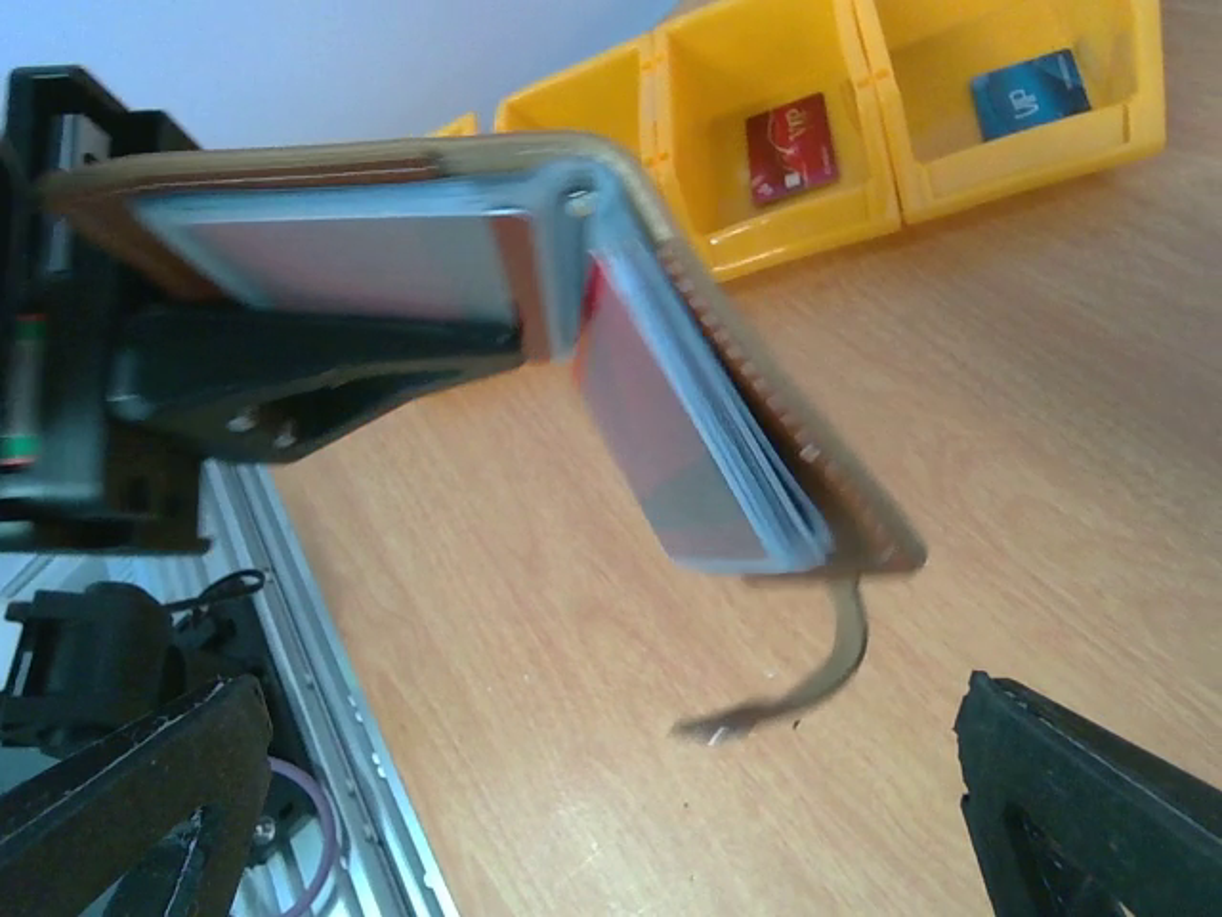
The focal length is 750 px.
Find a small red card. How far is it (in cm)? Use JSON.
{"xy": [791, 153], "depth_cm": 48.8}
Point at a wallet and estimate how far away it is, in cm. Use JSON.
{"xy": [541, 234], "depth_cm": 11.5}
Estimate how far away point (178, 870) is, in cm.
8.0
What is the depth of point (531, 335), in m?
0.15
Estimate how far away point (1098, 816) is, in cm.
6.8
